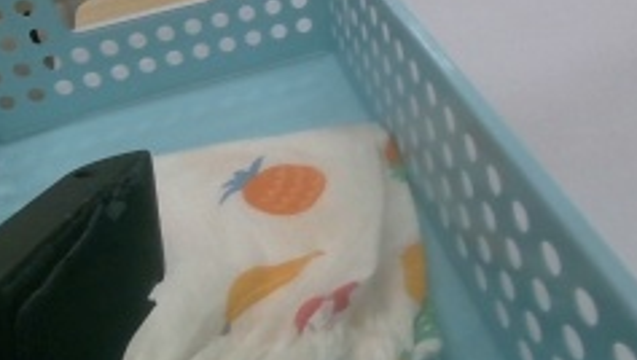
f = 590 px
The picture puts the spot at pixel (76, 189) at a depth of 8.2cm.
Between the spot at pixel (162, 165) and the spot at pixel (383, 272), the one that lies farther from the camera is the spot at pixel (162, 165).
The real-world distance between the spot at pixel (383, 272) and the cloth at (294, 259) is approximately 3.8cm.
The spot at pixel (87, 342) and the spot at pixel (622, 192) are 23.6cm apart.
